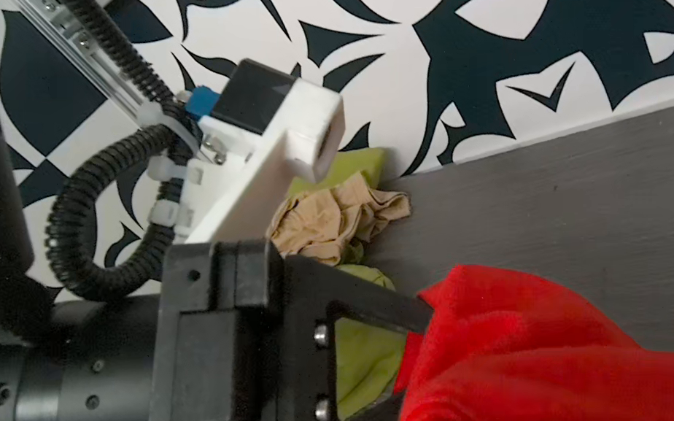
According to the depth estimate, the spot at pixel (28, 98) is 75.6 cm from the camera.
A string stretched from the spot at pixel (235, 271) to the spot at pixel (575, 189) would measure 42.1 cm.
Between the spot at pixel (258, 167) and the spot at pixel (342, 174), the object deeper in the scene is the spot at pixel (342, 174).
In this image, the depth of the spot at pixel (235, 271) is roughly 14.3 cm.
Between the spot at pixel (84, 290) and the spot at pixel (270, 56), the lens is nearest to the spot at pixel (84, 290).
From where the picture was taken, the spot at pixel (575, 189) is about 46.5 cm away.
